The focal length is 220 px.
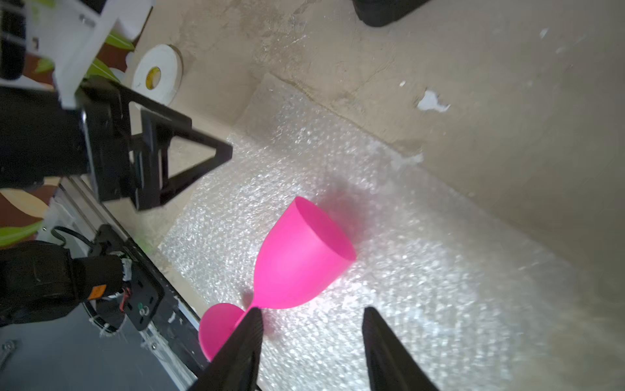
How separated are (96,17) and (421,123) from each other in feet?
0.927

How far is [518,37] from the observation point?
220 millimetres

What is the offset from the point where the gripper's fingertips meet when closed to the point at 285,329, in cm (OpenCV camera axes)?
(-3.1, 10.6, 17.8)

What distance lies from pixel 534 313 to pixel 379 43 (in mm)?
304

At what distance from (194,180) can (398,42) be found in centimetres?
27.1

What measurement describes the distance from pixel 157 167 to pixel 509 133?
1.026 ft

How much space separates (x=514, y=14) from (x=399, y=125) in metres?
0.147

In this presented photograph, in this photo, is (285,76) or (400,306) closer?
(400,306)

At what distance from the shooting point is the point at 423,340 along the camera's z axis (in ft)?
0.722

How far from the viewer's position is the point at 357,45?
28.1 cm

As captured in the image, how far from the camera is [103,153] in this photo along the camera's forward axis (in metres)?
0.149

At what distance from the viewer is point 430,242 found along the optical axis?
0.227 metres

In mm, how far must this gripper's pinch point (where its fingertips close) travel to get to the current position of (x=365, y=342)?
24

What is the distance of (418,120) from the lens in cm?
24.5

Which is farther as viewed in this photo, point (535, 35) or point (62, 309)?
point (62, 309)

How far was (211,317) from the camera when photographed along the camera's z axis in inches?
9.99

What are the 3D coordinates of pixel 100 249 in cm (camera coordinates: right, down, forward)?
(-38.2, 9.3, 39.7)

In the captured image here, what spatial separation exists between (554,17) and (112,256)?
0.641 m

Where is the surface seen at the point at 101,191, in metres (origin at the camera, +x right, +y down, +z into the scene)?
(-0.148, -0.002, 0.155)

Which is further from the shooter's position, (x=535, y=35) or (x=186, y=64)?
(x=186, y=64)

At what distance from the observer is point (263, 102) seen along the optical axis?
0.323 m

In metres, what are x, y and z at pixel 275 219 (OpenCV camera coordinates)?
(-0.047, 0.031, 0.295)

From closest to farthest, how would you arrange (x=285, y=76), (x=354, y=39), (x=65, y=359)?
(x=354, y=39) → (x=285, y=76) → (x=65, y=359)

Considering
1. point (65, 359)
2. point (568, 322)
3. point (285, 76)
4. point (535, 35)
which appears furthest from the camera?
point (65, 359)

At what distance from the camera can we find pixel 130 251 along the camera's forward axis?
1.278ft

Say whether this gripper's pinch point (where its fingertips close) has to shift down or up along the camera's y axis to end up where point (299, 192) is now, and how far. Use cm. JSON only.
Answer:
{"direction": "up", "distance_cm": 5.4}

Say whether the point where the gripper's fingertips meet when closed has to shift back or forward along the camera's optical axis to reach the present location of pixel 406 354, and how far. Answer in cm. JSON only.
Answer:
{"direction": "back", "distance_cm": 2.6}
